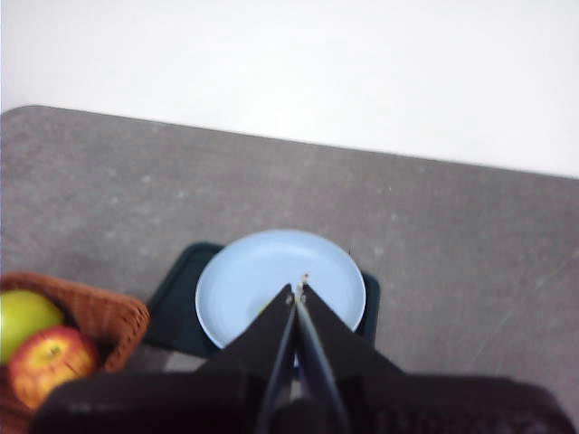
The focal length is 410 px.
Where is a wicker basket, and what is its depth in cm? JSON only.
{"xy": [109, 316], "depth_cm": 43.4}
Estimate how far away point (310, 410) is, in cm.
9.0
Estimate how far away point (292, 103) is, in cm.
76.5
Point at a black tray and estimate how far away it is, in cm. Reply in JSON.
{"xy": [175, 329], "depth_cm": 46.4}
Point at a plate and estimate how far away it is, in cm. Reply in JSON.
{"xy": [240, 280], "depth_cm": 51.0}
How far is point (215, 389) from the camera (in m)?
0.055
